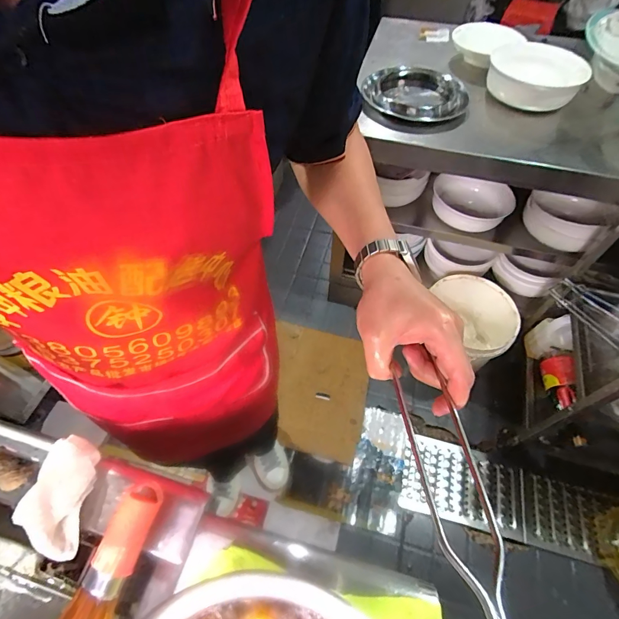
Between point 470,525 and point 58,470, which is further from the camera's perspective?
point 470,525

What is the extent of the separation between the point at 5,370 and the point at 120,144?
56.12 inches

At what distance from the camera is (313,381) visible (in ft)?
4.729

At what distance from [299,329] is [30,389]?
98.3 cm

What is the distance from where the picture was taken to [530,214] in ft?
3.877

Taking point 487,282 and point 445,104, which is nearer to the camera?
point 445,104

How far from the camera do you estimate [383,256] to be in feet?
1.084

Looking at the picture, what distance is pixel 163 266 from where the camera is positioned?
26.8cm

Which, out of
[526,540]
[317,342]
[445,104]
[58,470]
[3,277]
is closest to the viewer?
[3,277]

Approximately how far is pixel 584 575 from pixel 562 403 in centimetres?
49.8

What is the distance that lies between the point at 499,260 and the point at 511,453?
68.5 centimetres

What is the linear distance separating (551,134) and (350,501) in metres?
1.237

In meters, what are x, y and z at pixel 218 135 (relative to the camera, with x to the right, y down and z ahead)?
(-0.054, -0.104, 0.219)

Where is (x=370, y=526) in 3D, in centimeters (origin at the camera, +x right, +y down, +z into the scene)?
(19.2, 68.7, 116.4)

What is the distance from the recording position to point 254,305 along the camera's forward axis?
19.17 inches

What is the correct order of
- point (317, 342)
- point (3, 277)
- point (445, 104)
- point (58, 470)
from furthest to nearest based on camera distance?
point (317, 342) > point (445, 104) > point (58, 470) > point (3, 277)

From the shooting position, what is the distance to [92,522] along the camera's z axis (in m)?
0.469

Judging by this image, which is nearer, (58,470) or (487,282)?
(58,470)

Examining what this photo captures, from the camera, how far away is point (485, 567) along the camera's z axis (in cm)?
108.4

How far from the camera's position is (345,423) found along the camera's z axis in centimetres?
134.8

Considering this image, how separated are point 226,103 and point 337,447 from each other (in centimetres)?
126.2

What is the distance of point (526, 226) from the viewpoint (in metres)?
1.205

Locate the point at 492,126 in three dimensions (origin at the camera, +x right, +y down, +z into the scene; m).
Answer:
(0.506, -0.508, 1.019)
